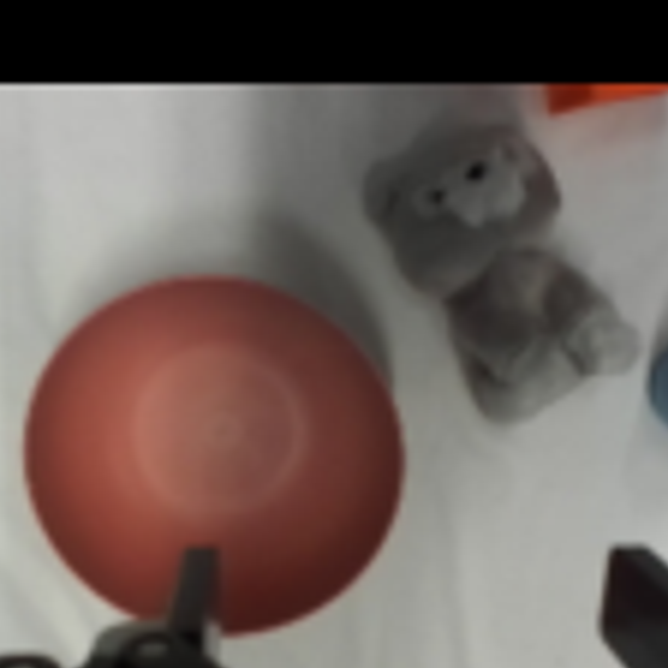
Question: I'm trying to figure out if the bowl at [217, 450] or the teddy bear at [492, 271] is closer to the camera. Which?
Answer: That would be the teddy bear.

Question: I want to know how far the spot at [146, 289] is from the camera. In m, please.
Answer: I'd say 0.324 m.

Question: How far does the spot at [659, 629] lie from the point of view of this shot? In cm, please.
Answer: Roughly 12.6 cm from the viewpoint.

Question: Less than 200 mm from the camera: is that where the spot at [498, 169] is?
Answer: No

